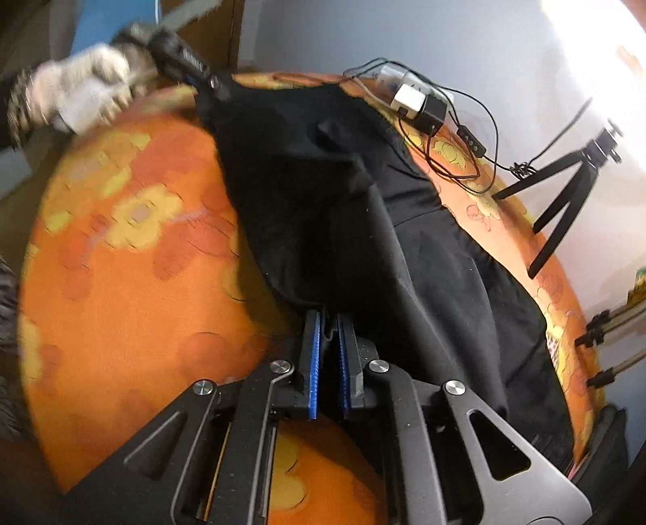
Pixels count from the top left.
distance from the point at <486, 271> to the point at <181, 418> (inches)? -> approximately 9.3 inches
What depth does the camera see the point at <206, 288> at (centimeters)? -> approximately 14.8 centimeters
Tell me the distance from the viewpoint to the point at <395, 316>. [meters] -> approximately 0.107 meters
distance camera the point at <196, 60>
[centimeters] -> approximately 17.9 centimeters
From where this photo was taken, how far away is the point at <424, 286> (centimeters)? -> approximately 16.2 centimeters
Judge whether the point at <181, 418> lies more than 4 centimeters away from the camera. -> yes
